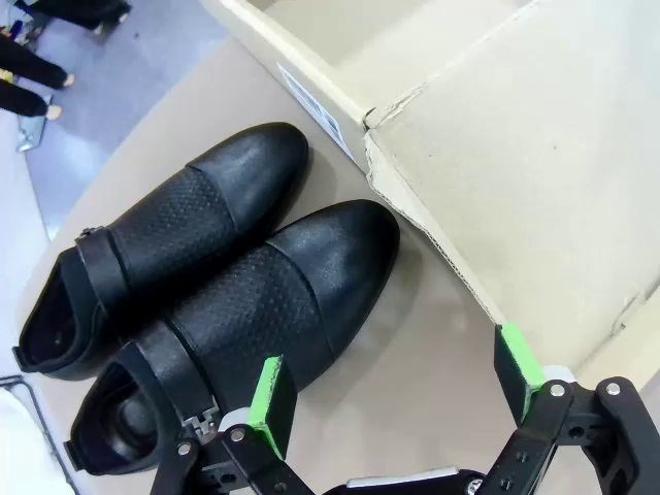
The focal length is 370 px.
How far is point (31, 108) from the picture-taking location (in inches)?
59.15

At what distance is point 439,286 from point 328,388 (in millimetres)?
104

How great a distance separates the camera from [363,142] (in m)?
0.156

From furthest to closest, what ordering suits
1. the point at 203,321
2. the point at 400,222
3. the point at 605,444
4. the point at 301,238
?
the point at 400,222 → the point at 301,238 → the point at 203,321 → the point at 605,444

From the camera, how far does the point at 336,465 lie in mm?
246

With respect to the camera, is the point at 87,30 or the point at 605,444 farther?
the point at 87,30

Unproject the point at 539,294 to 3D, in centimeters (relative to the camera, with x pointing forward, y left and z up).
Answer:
(22.0, -13.7, -2.7)

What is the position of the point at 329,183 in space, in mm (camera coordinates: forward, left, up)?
(261, 1, 50)

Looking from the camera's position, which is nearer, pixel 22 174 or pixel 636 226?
pixel 636 226

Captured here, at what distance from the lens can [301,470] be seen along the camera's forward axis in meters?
0.252

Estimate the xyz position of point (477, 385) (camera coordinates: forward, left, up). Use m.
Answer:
(0.228, -0.098, -0.088)

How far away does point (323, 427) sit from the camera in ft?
0.822

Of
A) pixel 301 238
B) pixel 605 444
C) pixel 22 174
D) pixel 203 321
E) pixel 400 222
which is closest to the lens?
pixel 605 444

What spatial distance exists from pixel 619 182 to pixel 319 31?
0.849 feet

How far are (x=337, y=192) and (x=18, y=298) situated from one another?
7.418ft

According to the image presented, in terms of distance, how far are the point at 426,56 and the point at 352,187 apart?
11.7 centimetres

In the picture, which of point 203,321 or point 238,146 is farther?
point 238,146

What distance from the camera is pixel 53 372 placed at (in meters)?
0.210

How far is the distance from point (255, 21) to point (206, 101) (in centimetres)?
16.1

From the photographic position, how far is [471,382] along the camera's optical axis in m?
0.229

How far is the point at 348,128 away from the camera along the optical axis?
0.523 ft

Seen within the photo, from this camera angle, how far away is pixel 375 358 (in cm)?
24.6

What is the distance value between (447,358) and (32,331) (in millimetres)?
305
